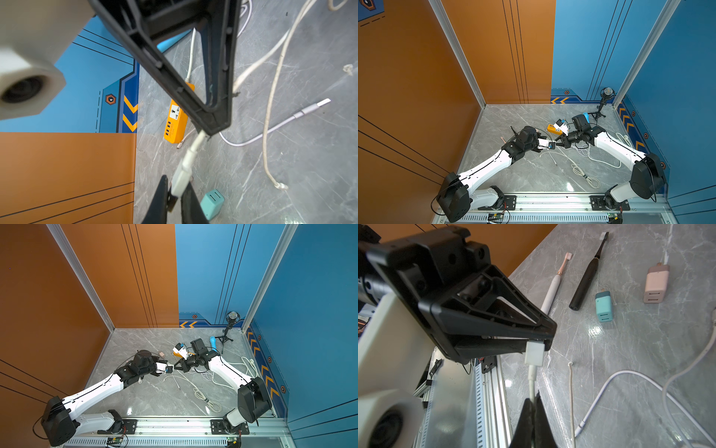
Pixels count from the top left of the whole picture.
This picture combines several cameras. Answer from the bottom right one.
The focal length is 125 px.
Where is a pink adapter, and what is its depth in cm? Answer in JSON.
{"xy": [656, 283], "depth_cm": 20.5}
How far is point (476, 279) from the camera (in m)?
0.10
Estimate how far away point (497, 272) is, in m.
0.11
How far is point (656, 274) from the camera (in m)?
0.21
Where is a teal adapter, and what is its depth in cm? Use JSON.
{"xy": [603, 307], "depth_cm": 24.2}
